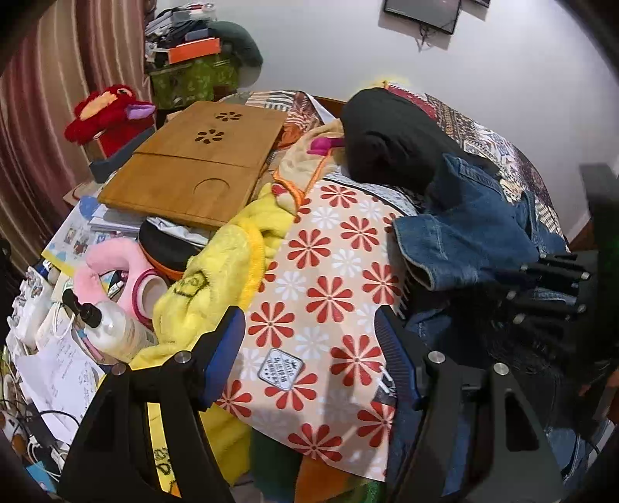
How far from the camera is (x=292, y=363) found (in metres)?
0.167

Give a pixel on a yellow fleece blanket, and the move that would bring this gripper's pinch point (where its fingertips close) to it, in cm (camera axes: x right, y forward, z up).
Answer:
(228, 271), offset (-7.5, 7.7, 1.5)

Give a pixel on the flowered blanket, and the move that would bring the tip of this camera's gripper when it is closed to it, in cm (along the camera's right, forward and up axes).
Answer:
(333, 279), offset (1.9, 6.6, 1.0)

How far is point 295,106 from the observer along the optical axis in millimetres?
799

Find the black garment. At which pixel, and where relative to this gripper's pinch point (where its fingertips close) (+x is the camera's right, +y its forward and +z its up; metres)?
[391, 143], offset (0.099, 0.129, 0.164)

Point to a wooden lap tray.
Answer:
[197, 163]

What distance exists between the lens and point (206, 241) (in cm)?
37.2

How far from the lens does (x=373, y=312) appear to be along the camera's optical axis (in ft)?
0.611

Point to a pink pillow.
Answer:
[116, 263]

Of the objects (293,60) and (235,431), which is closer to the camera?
(235,431)

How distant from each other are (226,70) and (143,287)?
1.418 meters

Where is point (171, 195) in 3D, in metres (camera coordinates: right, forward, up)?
(-0.257, 0.376, 0.099)

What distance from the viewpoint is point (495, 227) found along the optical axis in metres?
0.194

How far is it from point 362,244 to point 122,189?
1.527 feet

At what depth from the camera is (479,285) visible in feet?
0.513

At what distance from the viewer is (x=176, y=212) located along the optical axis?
0.360m

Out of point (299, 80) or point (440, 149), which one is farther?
point (299, 80)

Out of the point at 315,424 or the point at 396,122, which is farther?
the point at 396,122

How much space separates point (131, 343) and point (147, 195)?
27.8cm

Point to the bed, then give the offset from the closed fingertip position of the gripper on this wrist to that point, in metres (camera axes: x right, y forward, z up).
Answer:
(499, 155), offset (0.575, 0.382, 0.322)

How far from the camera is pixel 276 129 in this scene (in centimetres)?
58.6

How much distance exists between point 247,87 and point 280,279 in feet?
5.471

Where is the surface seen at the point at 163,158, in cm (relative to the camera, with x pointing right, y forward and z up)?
(-32.6, 42.6, 20.1)
